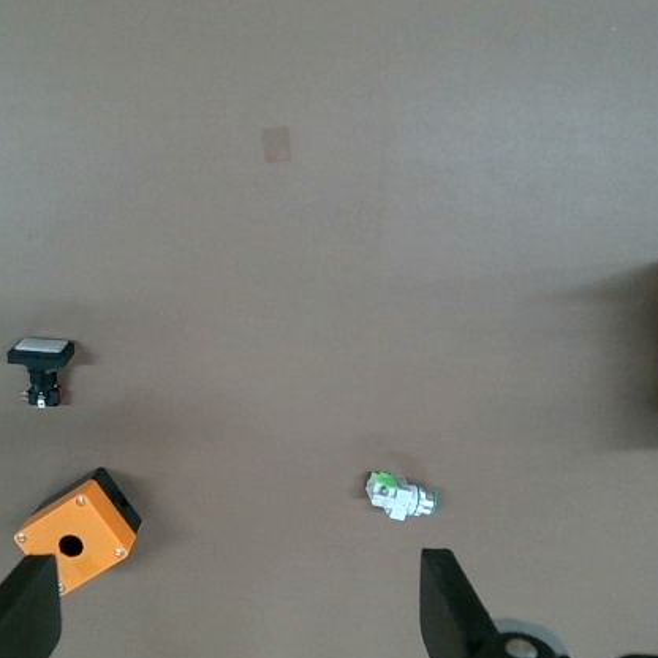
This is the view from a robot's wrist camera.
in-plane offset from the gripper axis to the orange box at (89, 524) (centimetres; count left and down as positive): +16, +14
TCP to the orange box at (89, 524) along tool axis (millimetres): 362
